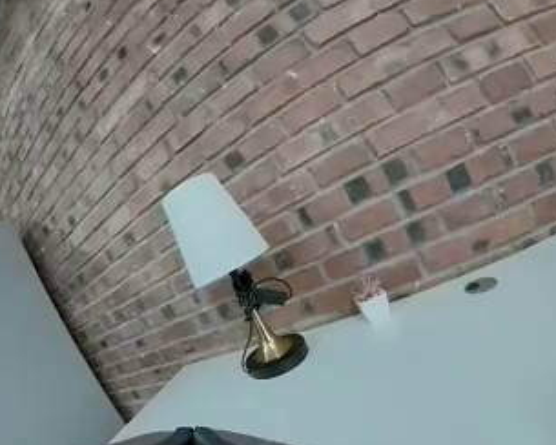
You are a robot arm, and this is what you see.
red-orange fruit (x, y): Not in this picture.
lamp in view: YES.
